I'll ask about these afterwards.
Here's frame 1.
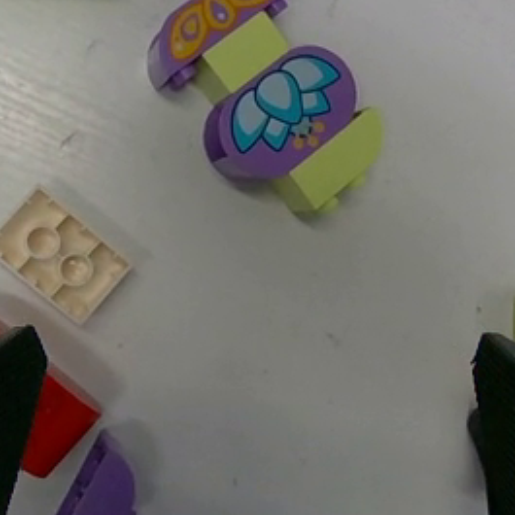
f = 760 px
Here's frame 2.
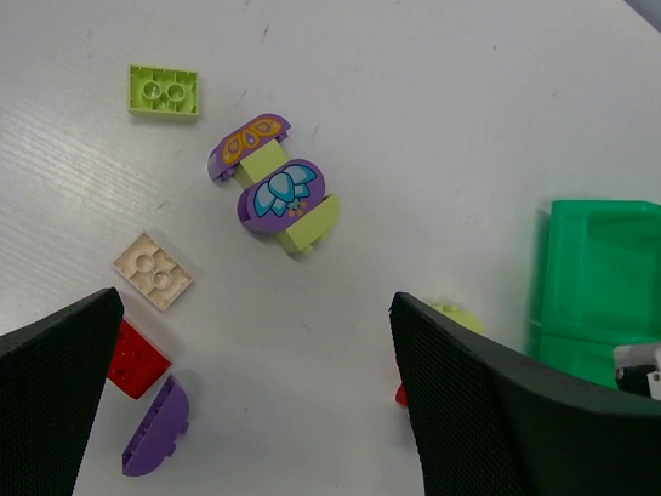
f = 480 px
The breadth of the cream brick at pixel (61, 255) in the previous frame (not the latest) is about three centimetres.
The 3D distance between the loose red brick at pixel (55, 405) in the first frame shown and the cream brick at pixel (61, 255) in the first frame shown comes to six centimetres.
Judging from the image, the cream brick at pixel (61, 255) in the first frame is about five centimetres long.
